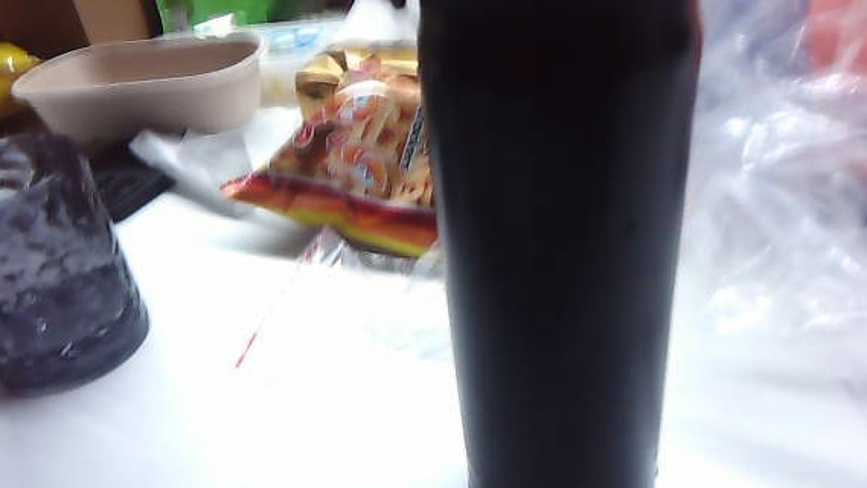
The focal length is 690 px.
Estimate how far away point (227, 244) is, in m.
0.412
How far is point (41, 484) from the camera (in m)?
0.275
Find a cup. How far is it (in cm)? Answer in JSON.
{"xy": [44, 296], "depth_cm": 29.9}
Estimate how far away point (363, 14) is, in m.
0.537
